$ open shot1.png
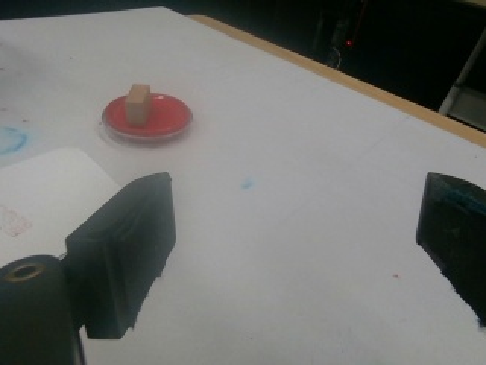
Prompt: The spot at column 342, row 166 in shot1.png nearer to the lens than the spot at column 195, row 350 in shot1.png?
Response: no

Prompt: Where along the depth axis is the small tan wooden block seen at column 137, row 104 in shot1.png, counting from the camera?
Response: 11 inches

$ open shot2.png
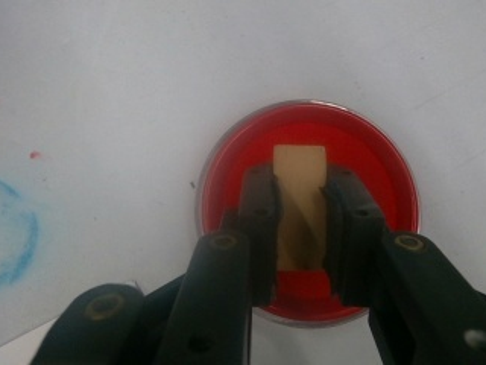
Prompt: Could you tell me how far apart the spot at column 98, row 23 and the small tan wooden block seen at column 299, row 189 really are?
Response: 5 inches

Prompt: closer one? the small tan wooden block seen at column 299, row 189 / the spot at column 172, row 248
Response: the small tan wooden block seen at column 299, row 189

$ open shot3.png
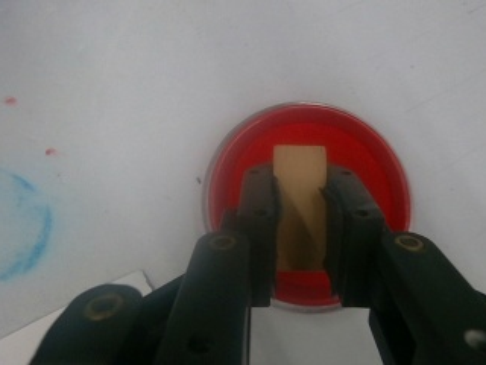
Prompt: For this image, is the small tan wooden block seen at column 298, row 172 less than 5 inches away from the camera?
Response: yes

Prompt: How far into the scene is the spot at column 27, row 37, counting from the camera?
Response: 6 inches

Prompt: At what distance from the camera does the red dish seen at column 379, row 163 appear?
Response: 5 inches

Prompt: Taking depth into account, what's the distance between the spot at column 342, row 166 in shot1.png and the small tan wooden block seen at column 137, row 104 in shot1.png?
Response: 8 inches

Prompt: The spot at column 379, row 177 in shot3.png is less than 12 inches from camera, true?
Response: yes

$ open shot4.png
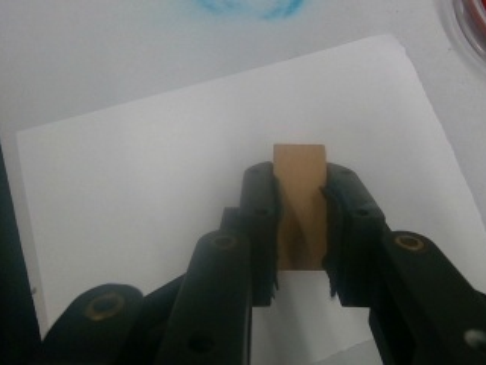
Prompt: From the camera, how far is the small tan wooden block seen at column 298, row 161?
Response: 4 inches

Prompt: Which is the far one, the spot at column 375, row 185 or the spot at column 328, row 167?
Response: the spot at column 375, row 185

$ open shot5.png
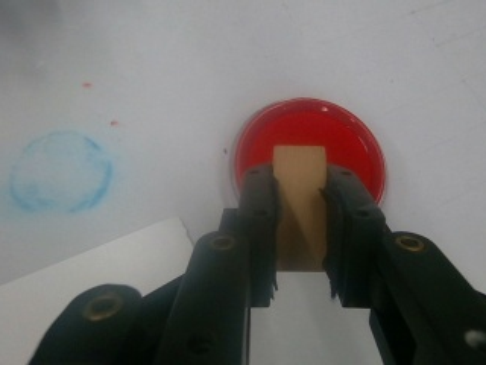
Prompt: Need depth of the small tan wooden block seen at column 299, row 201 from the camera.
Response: 4 inches

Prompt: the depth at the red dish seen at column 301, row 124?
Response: 7 inches

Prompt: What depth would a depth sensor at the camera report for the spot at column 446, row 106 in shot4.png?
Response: 5 inches

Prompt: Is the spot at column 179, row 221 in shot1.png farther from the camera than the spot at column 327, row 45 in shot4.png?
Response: yes

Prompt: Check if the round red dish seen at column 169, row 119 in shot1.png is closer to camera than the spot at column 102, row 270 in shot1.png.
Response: no

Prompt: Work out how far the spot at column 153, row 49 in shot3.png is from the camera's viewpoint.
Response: 6 inches

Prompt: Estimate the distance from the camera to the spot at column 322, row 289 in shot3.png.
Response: 5 inches

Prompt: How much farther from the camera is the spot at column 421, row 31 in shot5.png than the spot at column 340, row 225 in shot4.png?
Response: 5 inches

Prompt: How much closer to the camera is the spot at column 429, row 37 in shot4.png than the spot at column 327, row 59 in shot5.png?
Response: 3 inches

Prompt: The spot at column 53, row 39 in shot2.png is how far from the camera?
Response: 6 inches

